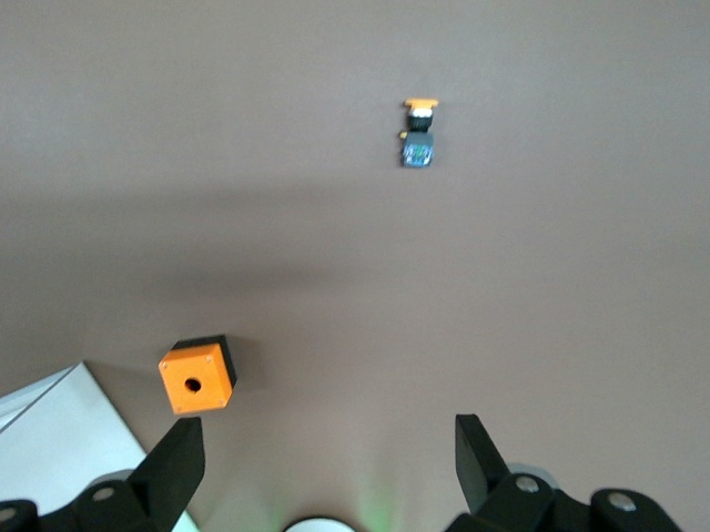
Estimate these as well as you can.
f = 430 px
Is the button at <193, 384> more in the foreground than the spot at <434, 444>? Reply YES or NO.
YES
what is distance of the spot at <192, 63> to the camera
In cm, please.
50.4cm or so.
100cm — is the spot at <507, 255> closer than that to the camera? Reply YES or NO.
YES
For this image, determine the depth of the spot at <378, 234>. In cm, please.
About 56.9cm.
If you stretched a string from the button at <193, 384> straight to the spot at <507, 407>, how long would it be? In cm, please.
My estimate is 45.8cm.
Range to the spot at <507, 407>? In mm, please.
Close to 650mm.
